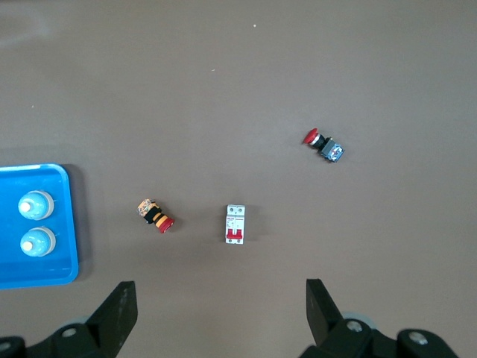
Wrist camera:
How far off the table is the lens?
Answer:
623 millimeters.
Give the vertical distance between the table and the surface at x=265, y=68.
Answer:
0 millimeters.
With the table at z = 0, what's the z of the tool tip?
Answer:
463 millimeters.
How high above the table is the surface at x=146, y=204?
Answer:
26 millimeters.
